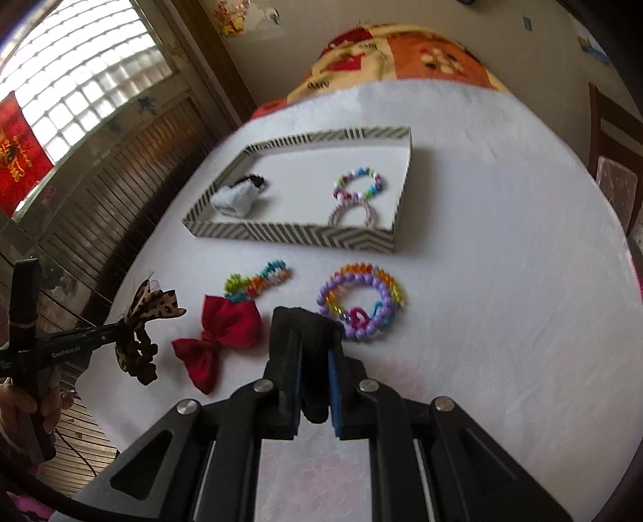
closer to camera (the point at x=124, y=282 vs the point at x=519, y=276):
the point at x=519, y=276
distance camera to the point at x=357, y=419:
0.06 m
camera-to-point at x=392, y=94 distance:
0.36 m
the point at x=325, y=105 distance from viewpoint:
0.43 m
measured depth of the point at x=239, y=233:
0.32 m
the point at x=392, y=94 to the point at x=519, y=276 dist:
0.40 m
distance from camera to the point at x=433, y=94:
0.33 m
